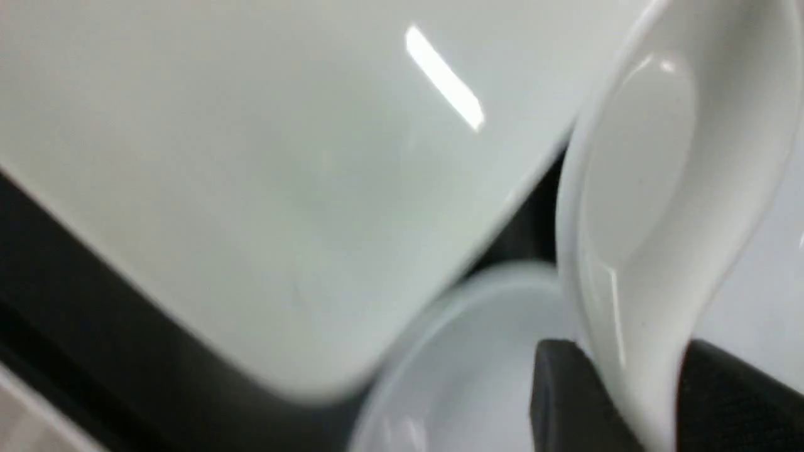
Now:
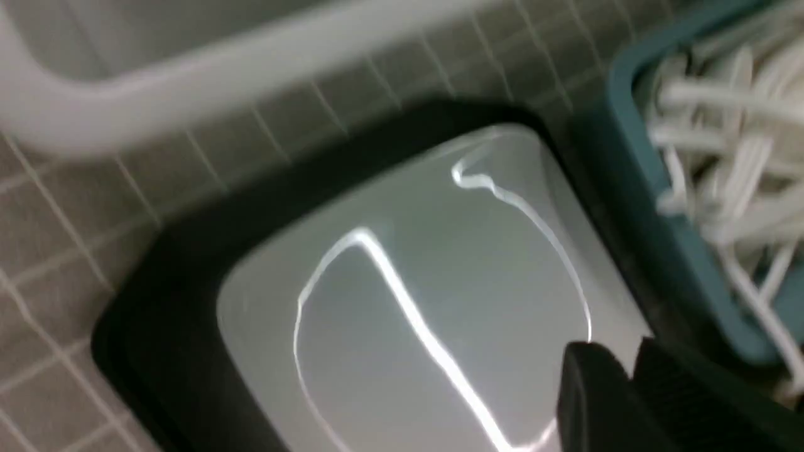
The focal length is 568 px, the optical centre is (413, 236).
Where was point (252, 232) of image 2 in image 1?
out of view
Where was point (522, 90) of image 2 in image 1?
out of view
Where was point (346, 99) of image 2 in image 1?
out of view
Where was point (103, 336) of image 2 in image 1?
out of view
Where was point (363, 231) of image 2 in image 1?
out of view
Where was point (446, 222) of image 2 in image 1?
out of view
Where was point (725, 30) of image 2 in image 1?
out of view
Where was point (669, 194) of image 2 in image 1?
out of view
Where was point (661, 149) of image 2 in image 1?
out of view
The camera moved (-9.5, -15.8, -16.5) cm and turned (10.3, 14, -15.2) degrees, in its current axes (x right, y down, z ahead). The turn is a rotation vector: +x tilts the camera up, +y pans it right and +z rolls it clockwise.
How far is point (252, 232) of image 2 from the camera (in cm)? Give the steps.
In image 1: out of view, so can't triangulate
Depth ≈ 30.4 cm
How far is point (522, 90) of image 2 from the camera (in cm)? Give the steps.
In image 1: out of view, so can't triangulate
Depth ≈ 38.0 cm
